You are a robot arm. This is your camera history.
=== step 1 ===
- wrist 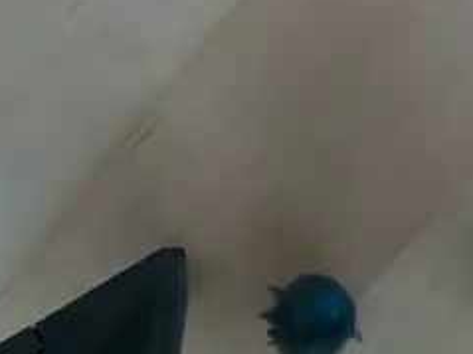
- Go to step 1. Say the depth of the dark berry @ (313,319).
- 10.9 centimeters
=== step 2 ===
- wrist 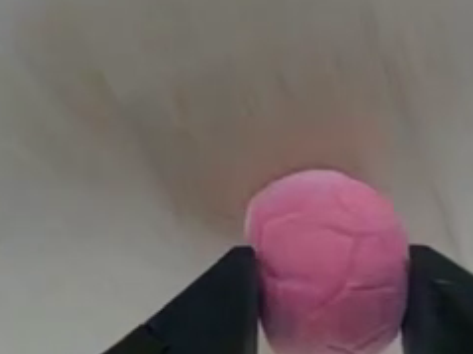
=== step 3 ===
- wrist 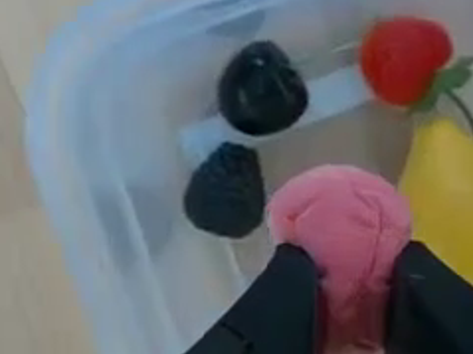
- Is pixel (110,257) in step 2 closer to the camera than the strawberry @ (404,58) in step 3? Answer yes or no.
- yes
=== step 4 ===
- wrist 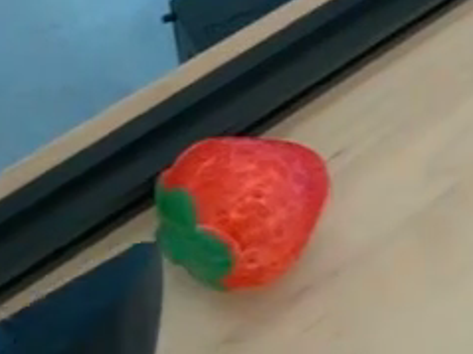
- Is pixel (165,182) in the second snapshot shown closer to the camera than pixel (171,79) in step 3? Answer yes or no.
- yes
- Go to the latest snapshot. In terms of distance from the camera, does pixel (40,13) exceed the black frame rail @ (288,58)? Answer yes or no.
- yes
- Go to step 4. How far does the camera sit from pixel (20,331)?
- 7.4 centimeters
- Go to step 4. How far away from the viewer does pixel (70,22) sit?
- 122.1 centimeters
